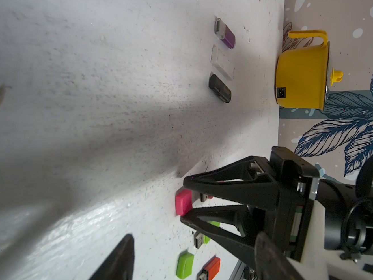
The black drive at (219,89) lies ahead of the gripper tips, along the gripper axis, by 0.165 meters.
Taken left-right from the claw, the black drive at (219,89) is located 0.031 meters right.
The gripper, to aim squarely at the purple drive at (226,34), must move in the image up.
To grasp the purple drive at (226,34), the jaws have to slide right.
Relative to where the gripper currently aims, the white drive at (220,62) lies 0.032 meters right and 0.055 meters up.
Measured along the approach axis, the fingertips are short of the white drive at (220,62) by 0.176 meters.
